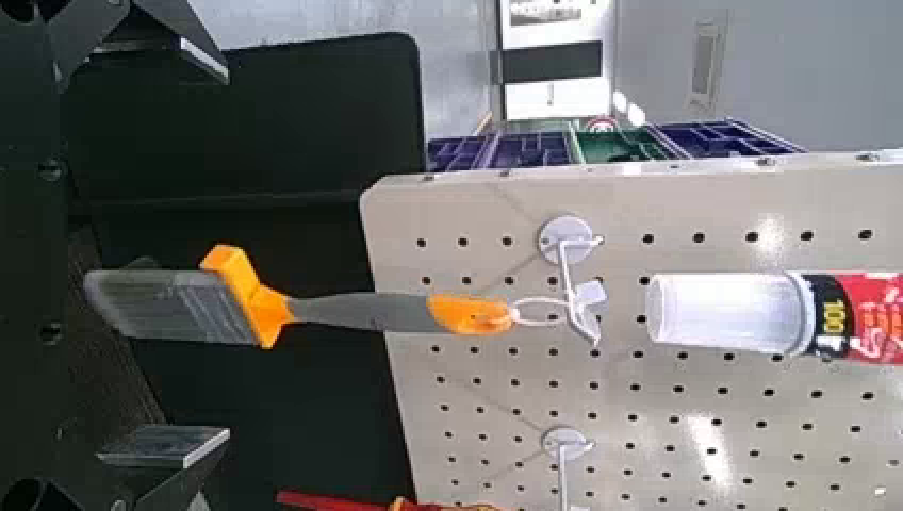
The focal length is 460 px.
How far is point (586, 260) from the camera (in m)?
0.30
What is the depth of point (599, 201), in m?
0.28
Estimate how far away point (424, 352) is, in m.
0.35
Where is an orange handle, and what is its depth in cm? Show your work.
Position in the image: (471, 316)
Edges: (431, 311), (511, 322)
Apparent size = √((511 − 431)² + (322 − 311)²) = 81 px
Actual size ≈ 4.1 cm
Distance = focal length × actual size ÷ apparent size = 460 × 4.1 ÷ 81 = 23.3 cm
